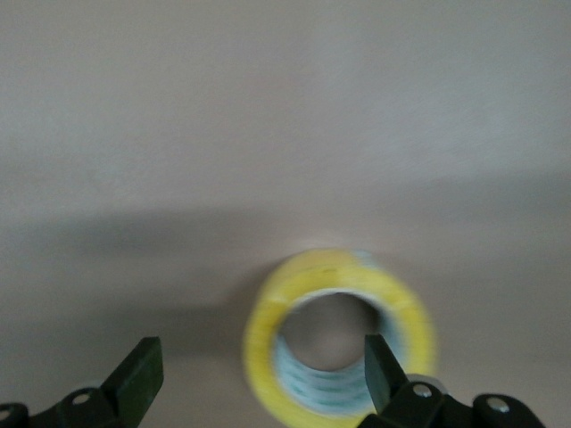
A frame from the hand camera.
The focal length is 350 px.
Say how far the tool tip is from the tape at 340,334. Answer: 3.6 inches.
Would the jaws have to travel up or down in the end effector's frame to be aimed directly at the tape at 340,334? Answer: Down.
